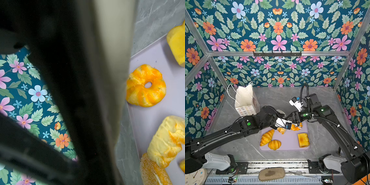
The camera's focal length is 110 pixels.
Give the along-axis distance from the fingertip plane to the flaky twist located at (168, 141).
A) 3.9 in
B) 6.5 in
A)
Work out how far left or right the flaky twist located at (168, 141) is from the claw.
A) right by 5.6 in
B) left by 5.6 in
A)
